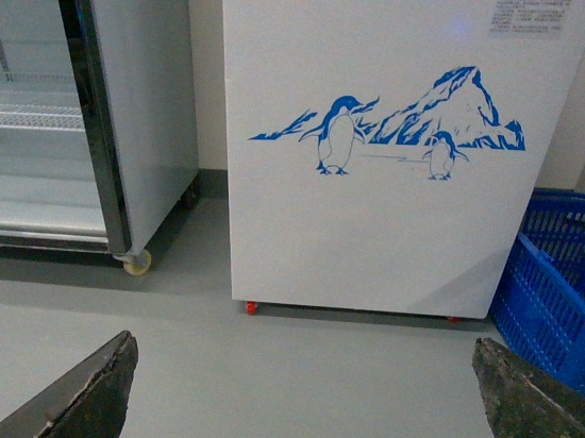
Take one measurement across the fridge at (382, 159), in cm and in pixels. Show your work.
True size: about 49.1 cm
Edges: (229, 159), (542, 159)
Size in pixels = 542 - 229 = 313 px
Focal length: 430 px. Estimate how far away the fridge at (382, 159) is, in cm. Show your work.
Depth = focal length * true size / size in pixels = 430 * 49.1 / 313 = 67.5 cm
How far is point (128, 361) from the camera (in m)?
0.096
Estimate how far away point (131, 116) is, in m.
0.809
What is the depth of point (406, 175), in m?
0.689
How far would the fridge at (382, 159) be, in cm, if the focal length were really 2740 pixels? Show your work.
Depth = focal length * true size / size in pixels = 2740 * 49.1 / 313 = 429.8 cm
